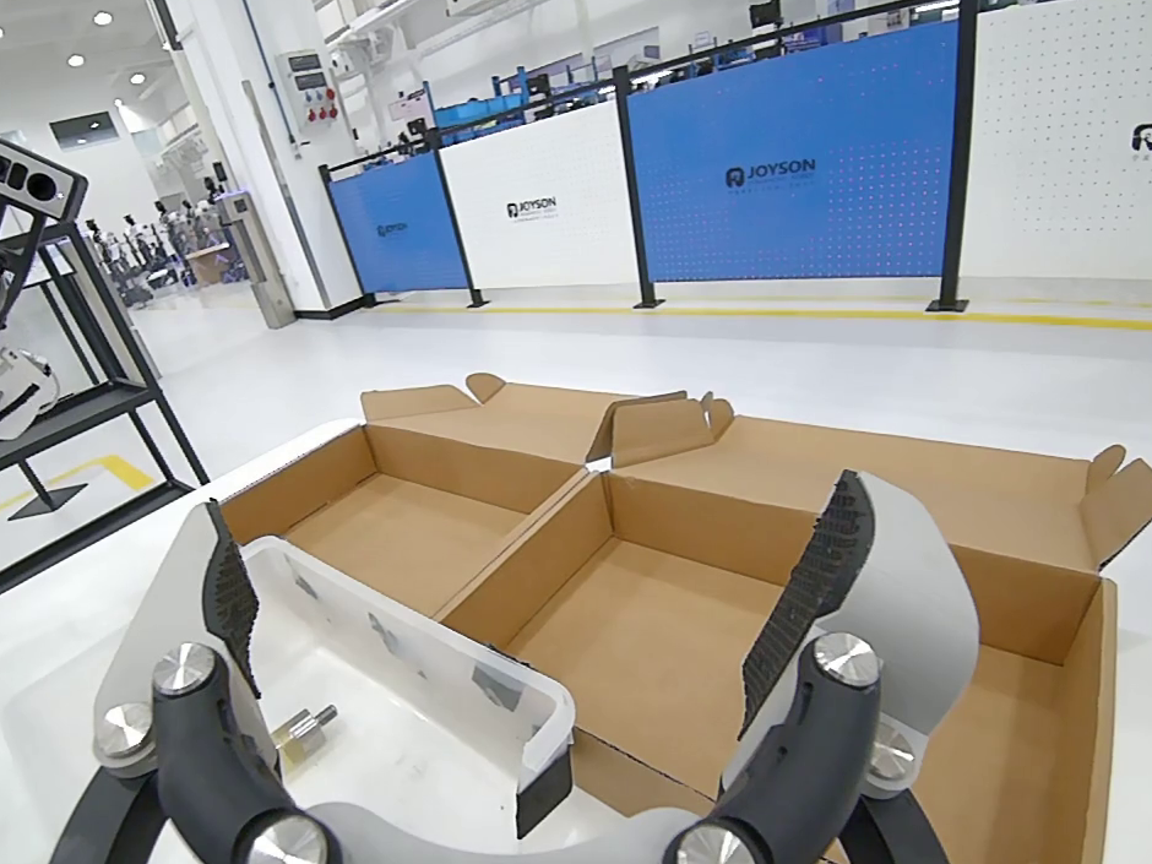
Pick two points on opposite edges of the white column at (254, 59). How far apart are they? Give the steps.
Actual size: about 86.7 cm
Opposite edges: (192, 79), (322, 39)
Apparent size = sqrt((322 - 192)^2 + (79 - 39)^2) = 136 px
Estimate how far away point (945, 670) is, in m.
0.08
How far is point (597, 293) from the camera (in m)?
3.56
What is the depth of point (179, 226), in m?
4.88
